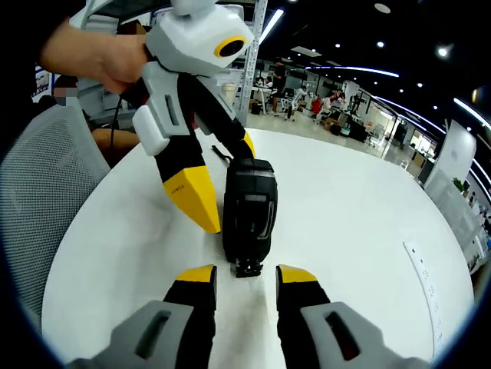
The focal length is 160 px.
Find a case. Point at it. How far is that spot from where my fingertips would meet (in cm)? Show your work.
Where the fingertips would meet: pixel (253, 264), depth ~ 12.5 cm
Case: pixel (249, 203), depth ~ 12.8 cm
Ahead = object depth - fingertip depth = 12.8 - 12.5 = 0.3 cm
Right of the fingertips ~ -0.3 cm
Down from the fingertips ~ -5.1 cm
Straight-line distance = sqrt(ahead**2 + right**2 + down**2) = sqrt(0.3**2 + (-0.3)**2 + (-5.1)**2) = 5.1 cm
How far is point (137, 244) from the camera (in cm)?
14.9
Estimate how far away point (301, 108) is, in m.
4.617
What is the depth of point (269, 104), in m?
4.014
